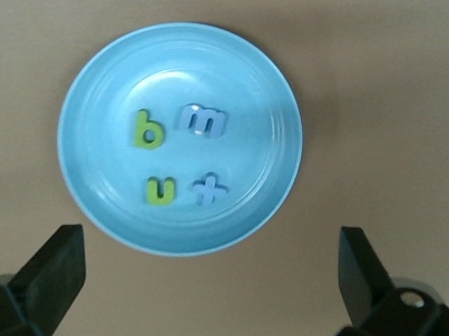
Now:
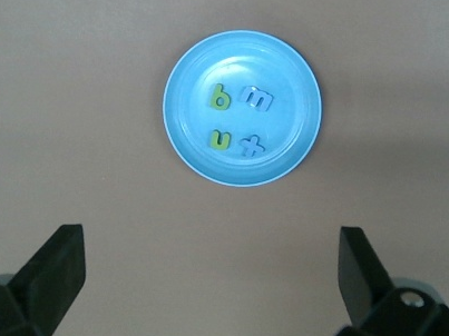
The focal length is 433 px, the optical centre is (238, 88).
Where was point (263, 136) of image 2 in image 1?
[223, 172]
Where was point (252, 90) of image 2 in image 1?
[194, 111]
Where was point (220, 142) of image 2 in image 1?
[161, 194]
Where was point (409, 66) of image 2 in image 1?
[410, 33]
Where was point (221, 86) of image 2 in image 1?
[145, 112]
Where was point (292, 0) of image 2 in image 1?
out of view
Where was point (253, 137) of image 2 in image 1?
[208, 177]
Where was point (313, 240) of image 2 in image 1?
[318, 295]
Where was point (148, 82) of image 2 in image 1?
[34, 127]
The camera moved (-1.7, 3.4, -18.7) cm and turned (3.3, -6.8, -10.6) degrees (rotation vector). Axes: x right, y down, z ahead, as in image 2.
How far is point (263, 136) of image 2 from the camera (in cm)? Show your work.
Match in image 1: (223, 172)
Lens distortion: small
With the camera's turn undone = (223, 172) rotated by (-3.3, 6.8, 10.6) degrees = (257, 199)
Shift in y = 199 − 136 = 63 px
Pixels from centre = 199 − 88 = 111 px
Depth = (focal length × move down − pixels from centre × move ahead) / shift = (433 × 3.4 − 111 × (-18.7)) / 63 = (1472.2 − (-2075.7)) / 63 = 3547.9 / 63 = 56.3 cm
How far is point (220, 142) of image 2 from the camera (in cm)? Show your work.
Match in image 1: (161, 194)
Lens distortion: small
With the camera's turn undone = (161, 194) rotated by (-3.3, 6.8, 10.6) degrees = (192, 207)
Shift in y = 207 − 142 = 65 px
Pixels from centre = 207 − 88 = 119 px
Depth = (focal length × move down − pixels from centre × move ahead) / shift = (433 × 3.4 − 119 × (-18.7)) / 65 = (1472.2 − (-2225.3)) / 65 = 3697.5 / 65 = 56.9 cm
